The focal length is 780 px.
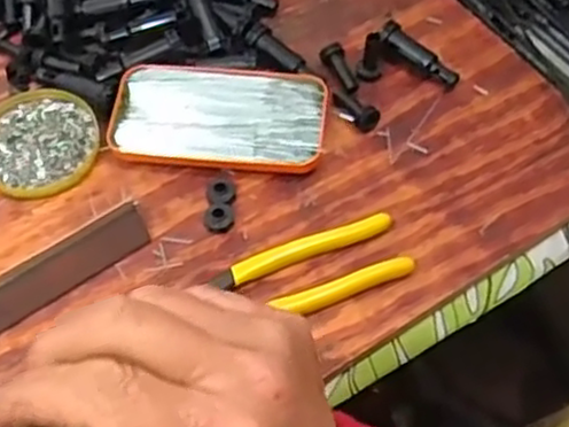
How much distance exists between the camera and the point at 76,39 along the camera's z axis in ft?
1.904

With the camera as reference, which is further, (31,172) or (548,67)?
(548,67)

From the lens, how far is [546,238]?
1.692 ft

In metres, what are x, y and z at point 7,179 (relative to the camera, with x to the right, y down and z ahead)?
(-0.187, -0.023, 0.524)

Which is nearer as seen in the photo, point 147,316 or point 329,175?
point 147,316

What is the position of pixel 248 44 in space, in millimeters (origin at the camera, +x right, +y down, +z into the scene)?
(-26, -123, 568)

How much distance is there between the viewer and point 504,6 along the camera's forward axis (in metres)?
0.604

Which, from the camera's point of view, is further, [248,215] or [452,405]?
[452,405]

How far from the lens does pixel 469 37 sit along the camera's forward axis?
59.5 centimetres

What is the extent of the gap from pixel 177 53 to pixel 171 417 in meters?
0.387

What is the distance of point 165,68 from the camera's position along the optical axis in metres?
0.560

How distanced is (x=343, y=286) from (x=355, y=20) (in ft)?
0.766

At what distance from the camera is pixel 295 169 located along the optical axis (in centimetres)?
51.7

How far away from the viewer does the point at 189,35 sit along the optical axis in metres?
0.569

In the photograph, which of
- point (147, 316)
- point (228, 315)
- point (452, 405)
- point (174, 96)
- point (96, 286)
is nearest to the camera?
point (147, 316)

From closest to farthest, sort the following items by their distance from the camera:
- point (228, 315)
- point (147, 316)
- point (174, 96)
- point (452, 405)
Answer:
point (147, 316), point (228, 315), point (174, 96), point (452, 405)

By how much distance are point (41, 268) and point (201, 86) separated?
170 millimetres

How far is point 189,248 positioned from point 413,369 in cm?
73.9

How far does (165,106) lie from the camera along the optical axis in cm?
54.9

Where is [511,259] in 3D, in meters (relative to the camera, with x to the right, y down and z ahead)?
(0.148, 0.030, 0.509)

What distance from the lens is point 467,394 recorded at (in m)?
1.178

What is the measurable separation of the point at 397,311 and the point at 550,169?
0.500ft

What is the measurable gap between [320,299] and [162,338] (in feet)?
0.818
